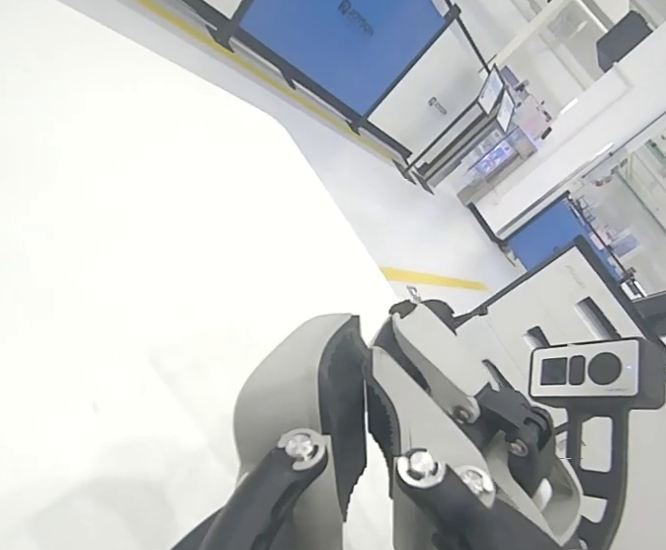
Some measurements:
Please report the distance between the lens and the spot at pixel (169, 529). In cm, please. approx. 19.9 centimetres
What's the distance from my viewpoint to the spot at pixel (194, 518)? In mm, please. approx. 209 millimetres
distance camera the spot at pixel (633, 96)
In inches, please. approx. 127.2 inches
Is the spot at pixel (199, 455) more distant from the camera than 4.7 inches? yes
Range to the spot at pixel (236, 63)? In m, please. approx. 2.494 metres
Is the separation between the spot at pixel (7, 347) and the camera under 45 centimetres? yes
